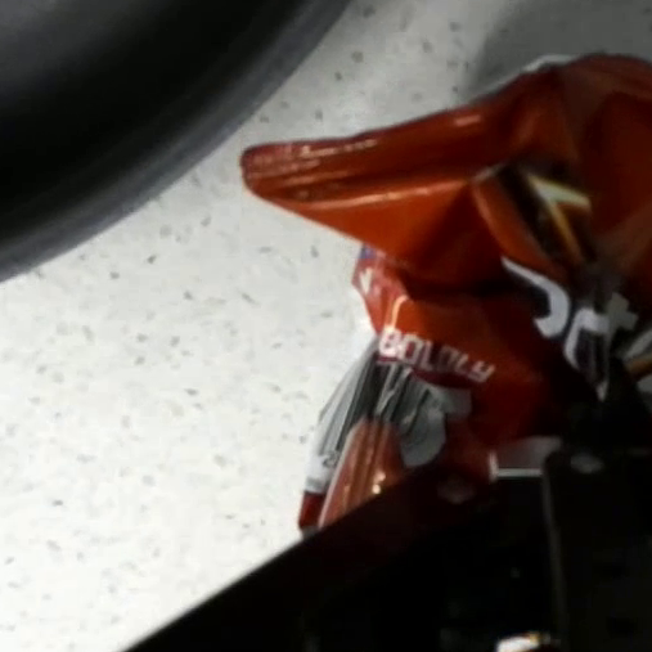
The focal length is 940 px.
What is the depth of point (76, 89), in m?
0.188
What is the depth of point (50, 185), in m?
0.155
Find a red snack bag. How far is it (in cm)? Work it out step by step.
Pixel: (592, 223)
Opposite edges: (518, 77), (593, 383)
Span in pixels = sqrt((593 - 518)**2 + (383 - 77)**2) = 315 px
Actual span ~ 5.1 cm
Distance from the camera = focal length * actual span / span in pixels = 940 * 5.1 / 315 = 15.2 cm
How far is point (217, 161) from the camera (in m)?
0.212
